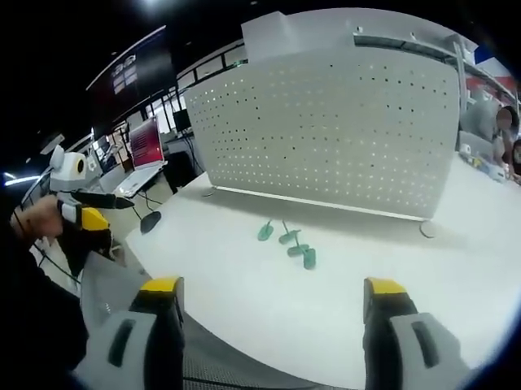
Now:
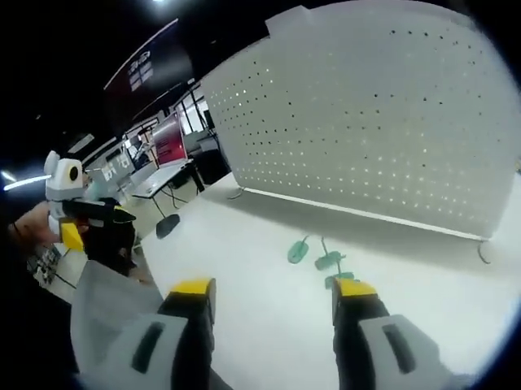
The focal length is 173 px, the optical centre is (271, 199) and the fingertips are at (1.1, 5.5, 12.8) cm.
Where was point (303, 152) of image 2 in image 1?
[267, 156]
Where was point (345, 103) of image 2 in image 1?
[304, 117]
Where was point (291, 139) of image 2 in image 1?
[258, 145]
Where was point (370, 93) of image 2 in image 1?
[324, 110]
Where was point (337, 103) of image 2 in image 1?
[297, 117]
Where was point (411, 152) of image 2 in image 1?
[358, 155]
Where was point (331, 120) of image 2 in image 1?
[291, 131]
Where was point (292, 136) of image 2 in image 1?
[259, 143]
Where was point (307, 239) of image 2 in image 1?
[272, 224]
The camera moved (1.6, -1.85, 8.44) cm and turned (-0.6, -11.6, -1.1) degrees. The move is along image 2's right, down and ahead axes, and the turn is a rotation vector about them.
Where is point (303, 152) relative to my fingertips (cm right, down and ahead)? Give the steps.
Match in image 1: (267, 156)
Lens distortion: small
With the camera's turn undone = (267, 156) rotated by (0.6, 11.6, 1.1) degrees = (303, 154)
Parallax in y = 154 - 152 = 2 px, too small to triangulate
Depth by eye ~ 33.0 cm
Right of the camera ~ 6.4 cm
Down from the camera ~ -9.4 cm
Offset = (right, down, depth) - fingertips = (6.4, -9.4, 33.0) - (1.1, 5.5, 12.8) = (5.3, -14.9, 20.2) cm
Is that point where the fingertips would close? no
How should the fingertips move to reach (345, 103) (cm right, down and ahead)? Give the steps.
Match in image 1: (304, 117)
Lens distortion: too large to triangulate
Depth by eye ~ 22.0 cm
Right of the camera ~ 11.6 cm
Down from the camera ~ -14.9 cm
Offset = (right, down, depth) - fingertips = (11.6, -14.9, 22.0) - (1.1, 5.5, 12.8) = (10.5, -20.4, 9.2) cm
Is that point where the fingertips would close? no
